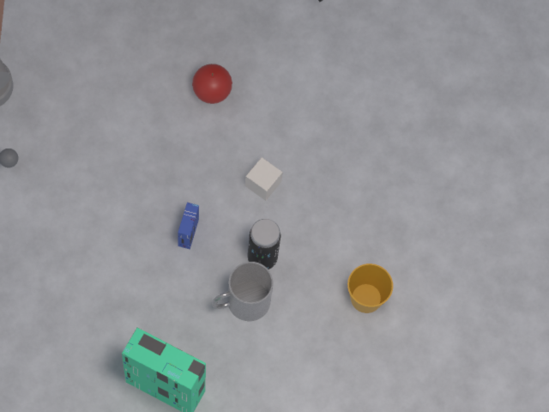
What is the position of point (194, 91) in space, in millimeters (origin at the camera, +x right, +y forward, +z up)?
(-167, 3324, 238)

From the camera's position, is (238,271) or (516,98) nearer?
(238,271)

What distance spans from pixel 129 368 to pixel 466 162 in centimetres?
84.4

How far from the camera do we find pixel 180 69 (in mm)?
3383

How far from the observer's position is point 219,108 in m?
3.354

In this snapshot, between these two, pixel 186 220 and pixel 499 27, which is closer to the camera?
pixel 186 220

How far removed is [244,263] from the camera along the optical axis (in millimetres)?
3110

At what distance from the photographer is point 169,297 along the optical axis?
319.3 centimetres

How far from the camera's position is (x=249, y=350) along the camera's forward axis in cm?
316.0

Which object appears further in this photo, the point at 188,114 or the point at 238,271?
the point at 188,114

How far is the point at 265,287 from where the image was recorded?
3.194 m

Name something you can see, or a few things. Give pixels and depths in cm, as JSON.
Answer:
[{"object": "cube", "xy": [263, 178], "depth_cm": 324.0}, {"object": "ball", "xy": [9, 158], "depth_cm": 324.8}]

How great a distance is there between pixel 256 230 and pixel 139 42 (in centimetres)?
55.7

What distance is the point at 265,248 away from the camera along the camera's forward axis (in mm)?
3107

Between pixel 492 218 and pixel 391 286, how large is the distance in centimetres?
29.7

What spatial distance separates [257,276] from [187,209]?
194 millimetres

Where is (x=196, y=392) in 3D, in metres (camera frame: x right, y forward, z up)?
(-0.146, 3.015, -0.352)

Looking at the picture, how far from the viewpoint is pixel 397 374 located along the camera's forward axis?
315.6 centimetres
